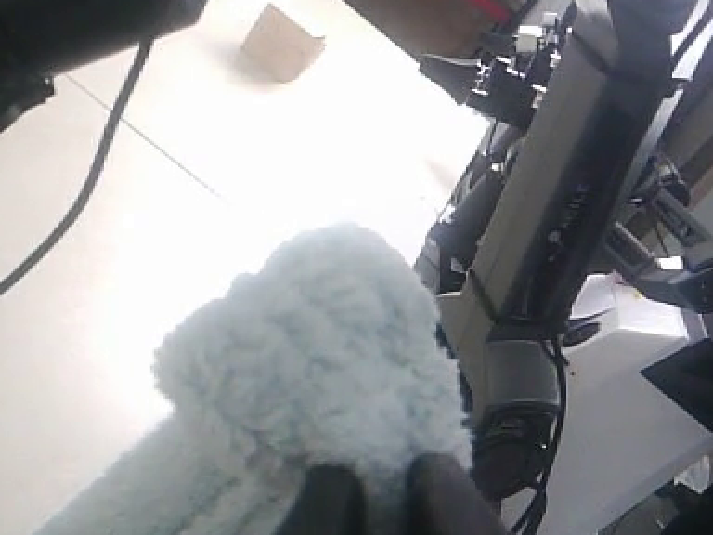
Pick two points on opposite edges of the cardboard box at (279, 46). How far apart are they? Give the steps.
Real span ≈ 9.6 cm
Endpoints: (250, 28), (309, 66)
Apparent span = √((309 − 250)² + (66 − 28)²) = 70 px
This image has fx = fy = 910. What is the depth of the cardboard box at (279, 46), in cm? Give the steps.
Distance = focal length × real span ÷ apparent span = 910 × 9.6 ÷ 70 = 124.8 cm
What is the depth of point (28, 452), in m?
0.48
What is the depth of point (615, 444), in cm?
147.5
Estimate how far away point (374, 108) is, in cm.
148.0
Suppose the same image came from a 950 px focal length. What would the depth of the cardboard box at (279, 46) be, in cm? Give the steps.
Distance = focal length × real span ÷ apparent span = 950 × 9.6 ÷ 70 = 130.3 cm
